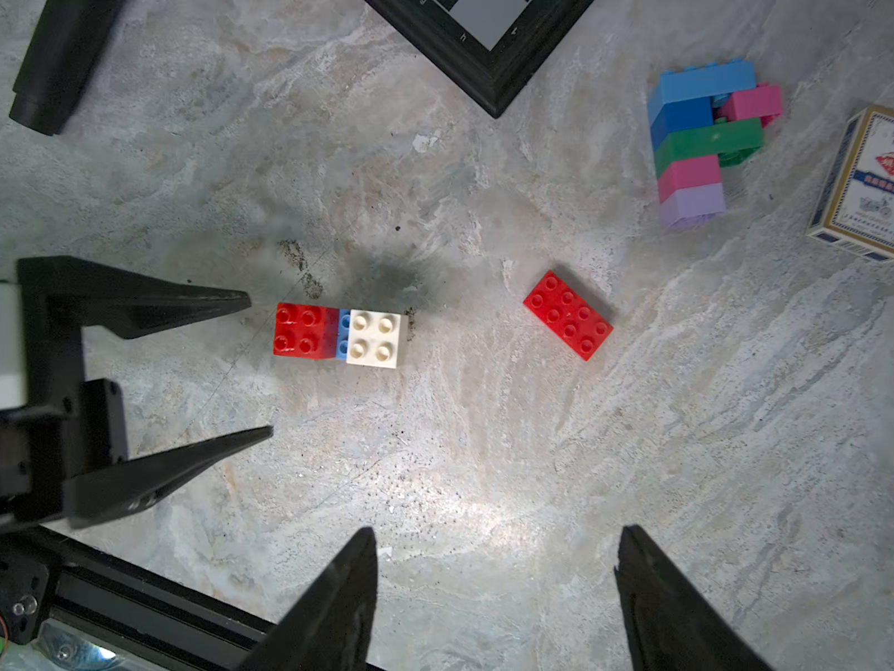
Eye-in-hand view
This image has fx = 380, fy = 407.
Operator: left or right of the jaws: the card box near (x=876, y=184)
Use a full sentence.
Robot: Relative to the end effector, the card box near (x=876, y=184) falls on the right.
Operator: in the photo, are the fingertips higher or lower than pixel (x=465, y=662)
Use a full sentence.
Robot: The fingertips are higher in the photo.
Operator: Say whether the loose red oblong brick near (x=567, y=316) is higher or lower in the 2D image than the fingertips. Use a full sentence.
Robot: The loose red oblong brick near (x=567, y=316) is higher in the 2D image.
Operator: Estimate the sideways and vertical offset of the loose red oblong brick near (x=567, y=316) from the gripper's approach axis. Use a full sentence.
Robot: Move the gripper 5.4 cm to the right and 2.8 cm down.
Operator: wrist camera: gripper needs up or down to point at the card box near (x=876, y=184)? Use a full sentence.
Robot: For pointing at the card box near (x=876, y=184), the required shift in the wrist image is up.
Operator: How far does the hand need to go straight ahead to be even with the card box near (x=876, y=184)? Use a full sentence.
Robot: The gripper's remaining advance to be level with the card box near (x=876, y=184) is 22.1 cm.
